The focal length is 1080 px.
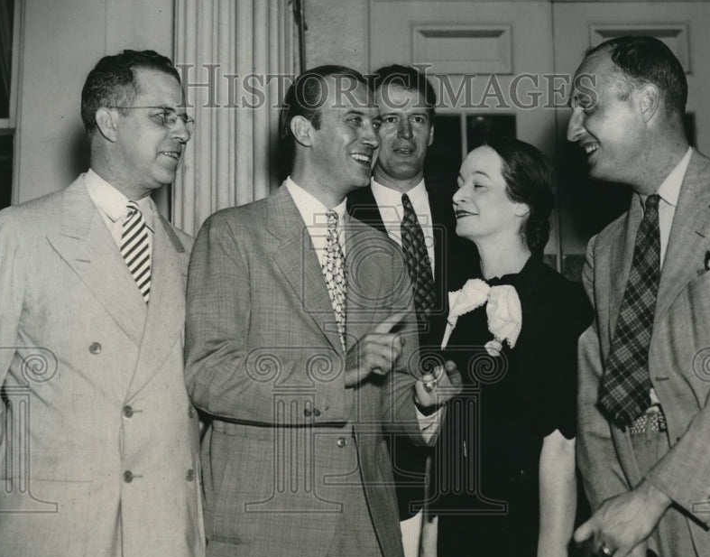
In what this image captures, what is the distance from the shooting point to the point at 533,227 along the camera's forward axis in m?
3.56

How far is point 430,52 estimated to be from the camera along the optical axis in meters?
3.81

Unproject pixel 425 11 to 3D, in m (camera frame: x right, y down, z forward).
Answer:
(0.26, -0.97, 3.90)

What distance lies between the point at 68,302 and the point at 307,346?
0.77 m

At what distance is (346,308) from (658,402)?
1.02m

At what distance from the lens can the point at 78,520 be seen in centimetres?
333

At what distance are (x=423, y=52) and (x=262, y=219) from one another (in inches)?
35.1

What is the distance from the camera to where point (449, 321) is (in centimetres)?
356

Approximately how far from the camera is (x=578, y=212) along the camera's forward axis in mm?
3661

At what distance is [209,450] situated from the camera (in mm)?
3430

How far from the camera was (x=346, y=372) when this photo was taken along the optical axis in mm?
3405

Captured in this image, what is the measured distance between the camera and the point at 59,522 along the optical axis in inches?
132

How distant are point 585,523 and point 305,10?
82.0 inches

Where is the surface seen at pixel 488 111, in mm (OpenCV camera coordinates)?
(463, -579, 3724)

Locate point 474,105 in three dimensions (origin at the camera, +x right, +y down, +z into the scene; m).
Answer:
(0.42, -0.60, 3.71)

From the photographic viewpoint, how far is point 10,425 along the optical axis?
3459mm

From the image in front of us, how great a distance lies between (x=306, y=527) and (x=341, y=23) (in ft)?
5.97

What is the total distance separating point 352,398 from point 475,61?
50.6 inches
